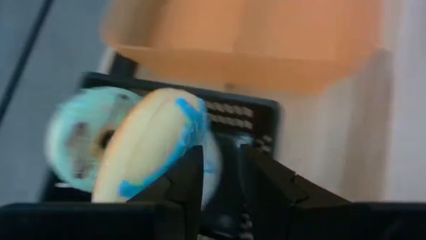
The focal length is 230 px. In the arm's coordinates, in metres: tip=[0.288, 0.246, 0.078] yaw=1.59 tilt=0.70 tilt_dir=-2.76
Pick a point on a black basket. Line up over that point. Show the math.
Black basket: at (253, 119)
Spot straight below the gripper: (245, 166)
Error right in the image ~ 0.012 m
Error up in the image ~ 0.029 m
Image right, in the arm's axes = (cos(yaw), sin(yaw)) = (cos(1.59), sin(1.59)) = (-0.019, 1.000)
Image up, in the arm's axes = (-sin(yaw), cos(yaw)) = (-1.000, -0.019)
Move = error right * image right + error up * image up = 0.012 * (-0.019, 1.000) + 0.029 * (-1.000, -0.019) = (-0.029, 0.011) m
New position = tip + move = (0.288, 0.246) + (-0.029, 0.011) = (0.259, 0.257) m
Distance to move = sqrt((-0.029)**2 + 0.011**2) = 0.031 m
Lined up before moving (within 0.02 m)? 0.031 >= 0.02, so no
